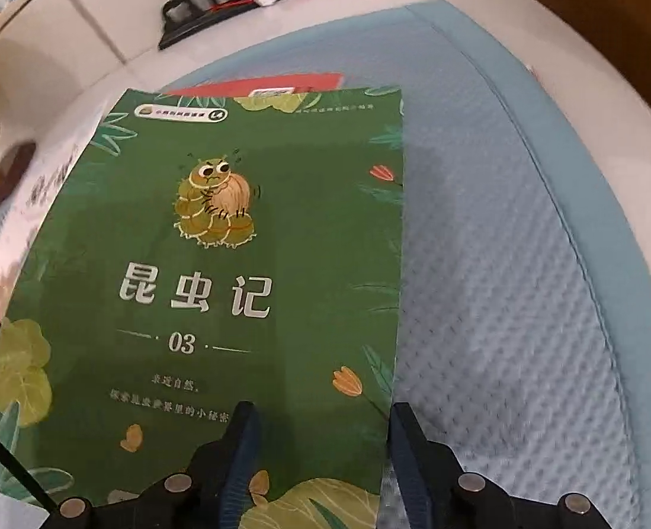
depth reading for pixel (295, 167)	155 millimeters.
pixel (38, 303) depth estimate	113 millimeters.
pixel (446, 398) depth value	110 millimeters.
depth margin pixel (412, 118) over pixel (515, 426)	72 millimeters.
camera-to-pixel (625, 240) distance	116 millimeters.
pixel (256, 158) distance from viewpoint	160 millimeters.
